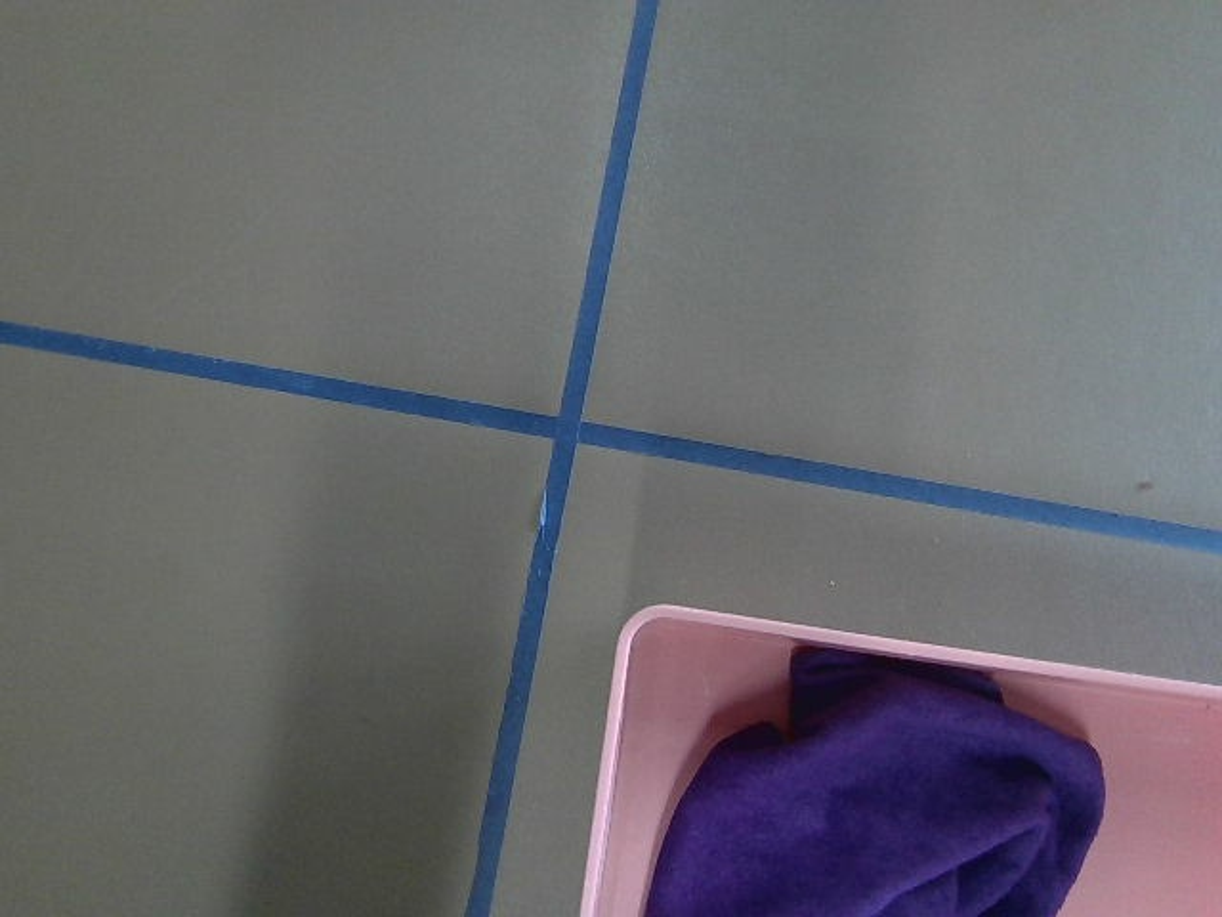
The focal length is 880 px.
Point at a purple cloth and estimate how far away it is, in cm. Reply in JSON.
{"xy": [913, 801], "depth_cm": 35.9}
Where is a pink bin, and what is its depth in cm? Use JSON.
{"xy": [701, 677], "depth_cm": 38.6}
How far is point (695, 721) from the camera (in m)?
0.383
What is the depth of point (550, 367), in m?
0.407
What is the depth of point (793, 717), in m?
0.378
